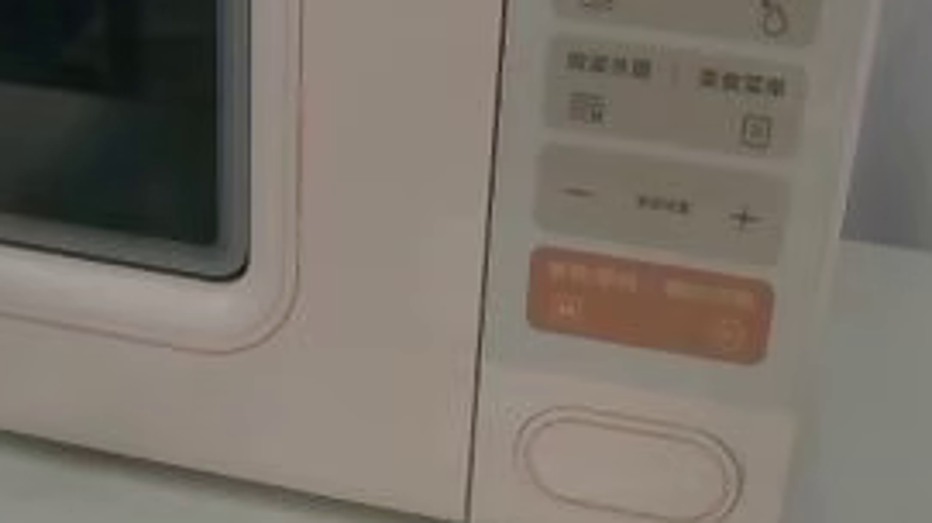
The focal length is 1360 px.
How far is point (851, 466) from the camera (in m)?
0.432
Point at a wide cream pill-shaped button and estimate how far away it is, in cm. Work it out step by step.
Location: (631, 466)
Edges: (516, 445), (739, 488)
Apparent span = sqrt((739 - 516)^2 + (488 - 445)^2) = 227 px
Physical span ≈ 5.8 cm
Depth = focal length * physical span / apparent span = 1360 * 5.8 / 227 = 34.7 cm
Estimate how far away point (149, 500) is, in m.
0.387
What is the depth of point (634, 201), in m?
0.320
